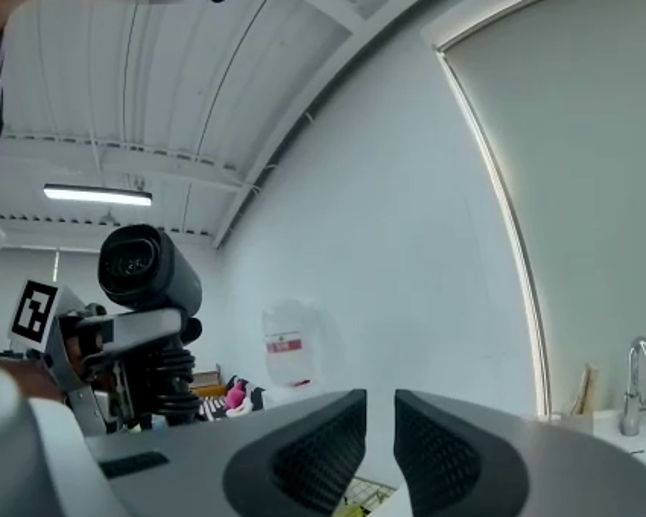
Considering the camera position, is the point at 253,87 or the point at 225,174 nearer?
the point at 253,87

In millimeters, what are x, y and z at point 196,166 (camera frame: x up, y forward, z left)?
(962, 2322, 1360)

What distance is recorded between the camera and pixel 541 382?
1.489 ft

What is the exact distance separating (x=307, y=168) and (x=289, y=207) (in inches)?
13.53

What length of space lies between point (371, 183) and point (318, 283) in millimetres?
657

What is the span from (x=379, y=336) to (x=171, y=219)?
11.978ft

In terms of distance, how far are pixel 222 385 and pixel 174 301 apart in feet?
12.837

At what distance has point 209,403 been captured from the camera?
8.328ft

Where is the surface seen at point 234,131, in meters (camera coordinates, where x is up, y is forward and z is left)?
(1.156, 2.005, 0.847)

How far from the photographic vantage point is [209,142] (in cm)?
209.3

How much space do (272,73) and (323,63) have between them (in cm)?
37.2

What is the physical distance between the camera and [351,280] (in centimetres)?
113.8

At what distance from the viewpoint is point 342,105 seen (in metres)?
1.399

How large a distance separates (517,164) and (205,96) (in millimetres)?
2154

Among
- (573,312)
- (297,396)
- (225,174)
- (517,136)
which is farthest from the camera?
(225,174)

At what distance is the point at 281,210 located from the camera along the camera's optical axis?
6.438 feet

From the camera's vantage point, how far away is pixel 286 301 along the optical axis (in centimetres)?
139.5

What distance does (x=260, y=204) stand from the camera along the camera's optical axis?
2479 mm

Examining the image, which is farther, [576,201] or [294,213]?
[294,213]

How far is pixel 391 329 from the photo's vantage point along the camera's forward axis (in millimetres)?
902

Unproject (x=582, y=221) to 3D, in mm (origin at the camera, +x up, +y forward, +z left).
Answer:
(139, 438, -810)

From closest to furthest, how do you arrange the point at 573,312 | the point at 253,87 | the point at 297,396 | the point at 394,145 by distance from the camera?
1. the point at 573,312
2. the point at 394,145
3. the point at 297,396
4. the point at 253,87

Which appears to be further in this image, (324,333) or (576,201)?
(324,333)
